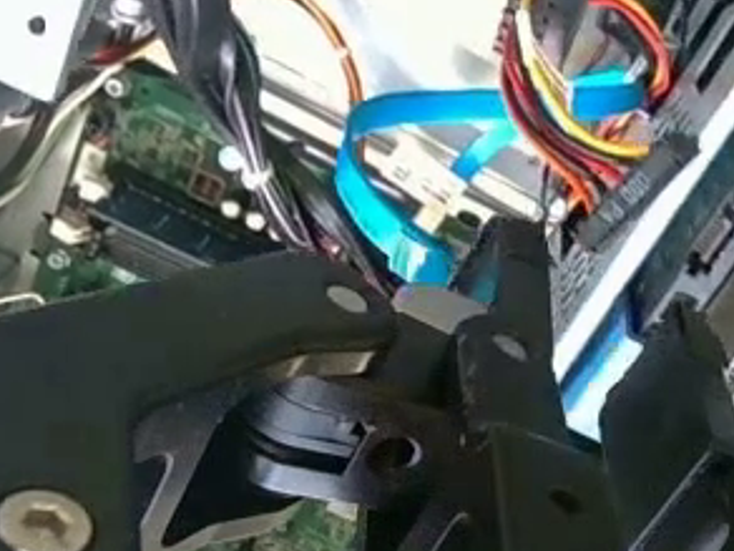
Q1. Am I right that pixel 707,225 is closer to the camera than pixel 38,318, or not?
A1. no

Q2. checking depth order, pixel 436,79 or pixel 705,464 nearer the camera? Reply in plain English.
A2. Looks like pixel 705,464.

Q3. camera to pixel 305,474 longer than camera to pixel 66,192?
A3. no

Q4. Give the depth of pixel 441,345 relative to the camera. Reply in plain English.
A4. About 11.7 centimeters.

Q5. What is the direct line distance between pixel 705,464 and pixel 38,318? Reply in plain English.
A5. About 7.7 centimeters, straight-line.

